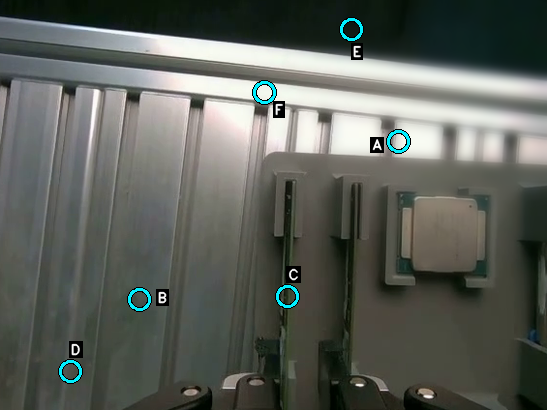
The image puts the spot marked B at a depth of 0.24 metres.
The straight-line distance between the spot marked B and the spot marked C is 0.10 metres.
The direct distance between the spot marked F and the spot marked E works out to 1.00 metres.
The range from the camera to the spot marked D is 0.23 metres.
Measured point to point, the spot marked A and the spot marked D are 0.25 metres apart.
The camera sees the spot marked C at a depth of 0.20 metres.
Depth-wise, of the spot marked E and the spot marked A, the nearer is the spot marked A.
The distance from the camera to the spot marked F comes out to 0.24 metres.
